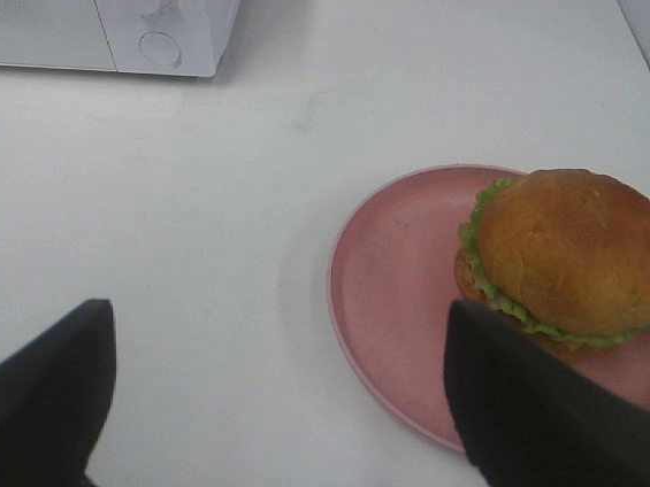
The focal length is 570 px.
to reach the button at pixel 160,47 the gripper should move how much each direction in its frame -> It needs 98 mm left, 9 mm up and 417 mm forward.
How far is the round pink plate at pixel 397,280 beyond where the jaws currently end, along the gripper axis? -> About 243 mm along the axis.
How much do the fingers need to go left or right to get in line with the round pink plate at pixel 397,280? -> Probably 84 mm right.
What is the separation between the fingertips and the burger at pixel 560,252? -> 240 mm from the fingertips.
